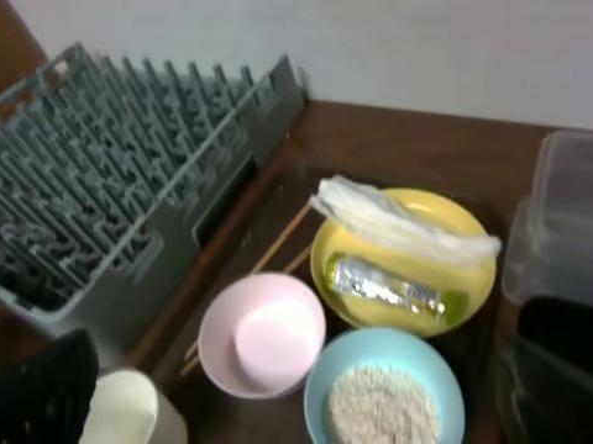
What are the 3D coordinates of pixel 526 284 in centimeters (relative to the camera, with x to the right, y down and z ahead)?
(22.5, 6.1, 39.3)

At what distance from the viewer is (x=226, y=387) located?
343mm

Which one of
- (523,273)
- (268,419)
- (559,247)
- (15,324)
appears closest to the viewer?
(559,247)

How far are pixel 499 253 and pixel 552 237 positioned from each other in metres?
0.106

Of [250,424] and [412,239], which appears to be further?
[412,239]

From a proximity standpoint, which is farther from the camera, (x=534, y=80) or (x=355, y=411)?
(x=534, y=80)

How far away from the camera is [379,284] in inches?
15.82

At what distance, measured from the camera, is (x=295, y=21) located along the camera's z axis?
0.571 metres

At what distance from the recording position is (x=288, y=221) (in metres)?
0.506

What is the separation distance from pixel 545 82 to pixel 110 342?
22.69 inches

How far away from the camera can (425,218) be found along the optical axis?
46.1 centimetres

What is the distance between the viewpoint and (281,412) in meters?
0.363

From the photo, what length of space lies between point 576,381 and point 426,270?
0.366 m

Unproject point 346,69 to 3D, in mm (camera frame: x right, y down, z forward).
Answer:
(74, -226, 593)

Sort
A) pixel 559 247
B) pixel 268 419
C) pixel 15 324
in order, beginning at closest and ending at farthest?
pixel 559 247
pixel 268 419
pixel 15 324

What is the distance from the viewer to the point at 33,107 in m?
0.728

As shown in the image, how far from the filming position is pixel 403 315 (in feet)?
1.303

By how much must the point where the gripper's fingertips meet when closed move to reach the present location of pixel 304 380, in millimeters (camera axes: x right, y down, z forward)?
(9, 107, 264)

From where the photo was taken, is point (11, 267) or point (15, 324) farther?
point (11, 267)

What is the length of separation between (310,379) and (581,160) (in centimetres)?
32.6

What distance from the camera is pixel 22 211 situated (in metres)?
0.590

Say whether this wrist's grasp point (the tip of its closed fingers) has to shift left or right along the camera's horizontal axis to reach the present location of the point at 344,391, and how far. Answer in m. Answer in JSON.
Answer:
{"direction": "right", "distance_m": 0.044}

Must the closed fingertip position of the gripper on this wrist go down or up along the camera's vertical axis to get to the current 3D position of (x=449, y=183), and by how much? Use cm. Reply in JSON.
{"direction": "up", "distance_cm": 8.2}

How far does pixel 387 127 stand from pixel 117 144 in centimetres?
42.5

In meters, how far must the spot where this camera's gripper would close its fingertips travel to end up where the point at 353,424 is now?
0.274

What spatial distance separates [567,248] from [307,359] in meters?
0.242

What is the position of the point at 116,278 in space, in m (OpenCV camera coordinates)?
(-0.181, 0.056, 0.399)
